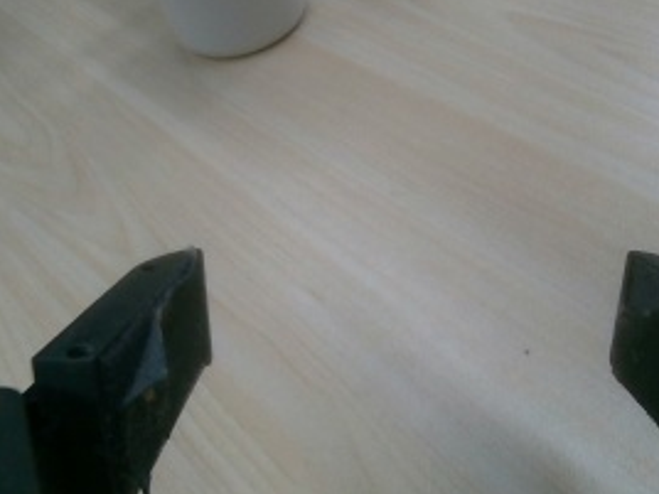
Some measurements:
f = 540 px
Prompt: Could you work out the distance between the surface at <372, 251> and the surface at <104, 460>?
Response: Roughly 0.121 meters.

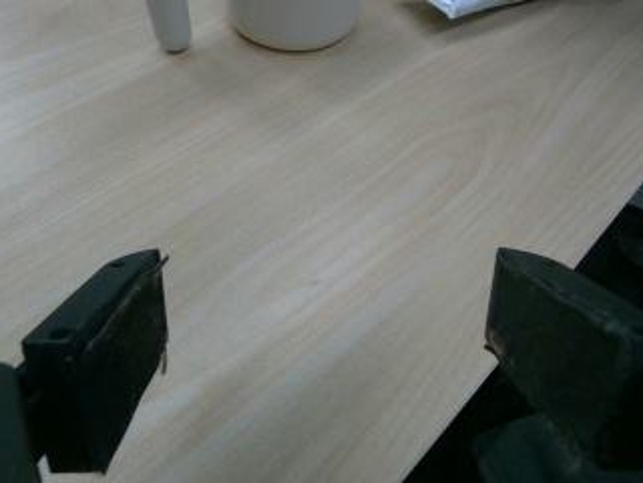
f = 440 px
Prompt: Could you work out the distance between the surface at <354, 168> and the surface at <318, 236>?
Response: Roughly 0.038 meters.

